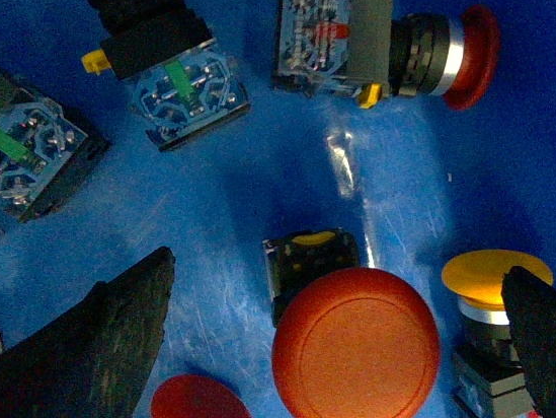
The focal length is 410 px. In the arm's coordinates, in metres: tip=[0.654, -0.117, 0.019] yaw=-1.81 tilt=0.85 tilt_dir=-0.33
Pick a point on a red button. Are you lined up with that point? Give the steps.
Red button: pixel (354, 345)
Going straight down, the gripper lands at: (336, 264)
Gap right in the image: about 0.002 m
Gap up in the image: about -0.018 m
Image right, in the arm's axes = (cos(yaw), sin(yaw)) = (cos(-1.81), sin(-1.81)) = (-0.237, -0.972)
Image up, in the arm's axes = (-sin(yaw), cos(yaw)) = (0.972, -0.237)
Move = gap right * image right + gap up * image up = 0.002 * (-0.237, -0.972) + (-0.018) * (0.972, -0.237) = (-0.018, 0.002) m
Goal = tip + move = (0.654, -0.117) + (-0.018, 0.002) = (0.636, -0.115) m
Distance to move = sqrt((-0.018)^2 + 0.002^2) = 0.018 m
Lined up (within 0.02 m)? 0.018 < 0.02, so yes
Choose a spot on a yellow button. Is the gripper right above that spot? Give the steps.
Yellow button: pixel (494, 281)
Going straight down, the gripper lands at: (336, 264)
Gap right in the image: about 0.065 m
Gap up in the image: about 0.000 m
Image right, in the arm's axes = (cos(yaw), sin(yaw)) = (cos(-1.81), sin(-1.81)) = (-0.237, -0.972)
Image up, in the arm's axes = (-sin(yaw), cos(yaw)) = (0.972, -0.237)
Move = gap right * image right + gap up * image up = 0.065 * (-0.237, -0.972) + 0.000 * (0.972, -0.237) = (-0.015, -0.063) m
Goal = tip + move = (0.654, -0.117) + (-0.015, -0.063) = (0.639, -0.180) m
Distance to move = sqrt((-0.015)^2 + (-0.063)^2) = 0.065 m
Lined up (within 0.02 m)? 0.065 >= 0.02, so no
